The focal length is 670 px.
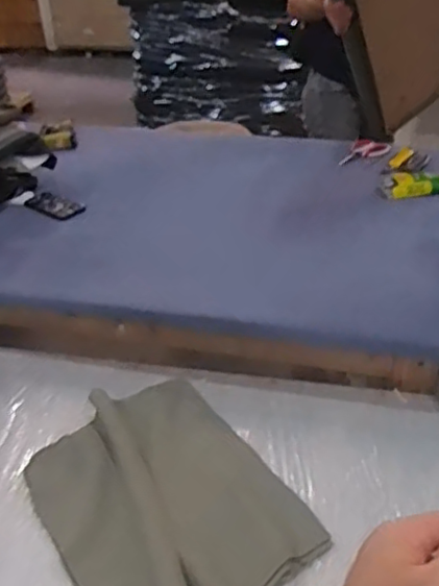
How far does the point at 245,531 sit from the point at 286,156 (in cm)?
130.1

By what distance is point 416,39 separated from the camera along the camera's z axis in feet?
6.16

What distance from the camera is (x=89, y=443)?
115.4 centimetres

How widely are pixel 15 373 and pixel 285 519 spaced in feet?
2.03

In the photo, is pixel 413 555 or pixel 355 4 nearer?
pixel 413 555

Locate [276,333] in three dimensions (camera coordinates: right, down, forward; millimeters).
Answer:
(112, 79, 1295)

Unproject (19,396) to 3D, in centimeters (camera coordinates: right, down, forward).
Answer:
(-38.0, 19.8, 127.3)

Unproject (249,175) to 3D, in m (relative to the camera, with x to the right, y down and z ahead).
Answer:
(0.088, -0.338, 1.941)

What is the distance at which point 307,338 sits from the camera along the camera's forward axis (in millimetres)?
1275

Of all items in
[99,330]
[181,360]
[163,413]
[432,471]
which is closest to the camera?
[432,471]

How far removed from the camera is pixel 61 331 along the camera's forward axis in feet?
5.13

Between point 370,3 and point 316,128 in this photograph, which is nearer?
point 370,3

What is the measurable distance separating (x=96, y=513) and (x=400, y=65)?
4.964 feet

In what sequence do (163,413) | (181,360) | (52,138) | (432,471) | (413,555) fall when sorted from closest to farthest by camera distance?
(413,555) → (432,471) → (163,413) → (181,360) → (52,138)

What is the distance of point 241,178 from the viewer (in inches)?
76.24

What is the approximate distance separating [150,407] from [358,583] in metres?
0.85

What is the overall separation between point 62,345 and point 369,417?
76.8cm

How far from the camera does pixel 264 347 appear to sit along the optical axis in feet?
4.33

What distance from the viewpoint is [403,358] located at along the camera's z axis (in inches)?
47.89

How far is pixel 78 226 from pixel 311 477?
83.9 cm

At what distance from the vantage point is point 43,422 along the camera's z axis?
1.25 m

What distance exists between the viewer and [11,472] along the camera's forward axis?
1.12m
